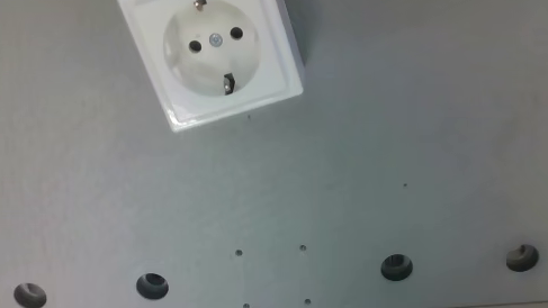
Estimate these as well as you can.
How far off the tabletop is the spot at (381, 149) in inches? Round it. 0
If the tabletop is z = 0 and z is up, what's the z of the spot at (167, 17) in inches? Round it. 2
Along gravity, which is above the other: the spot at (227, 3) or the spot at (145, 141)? spot at (227, 3)
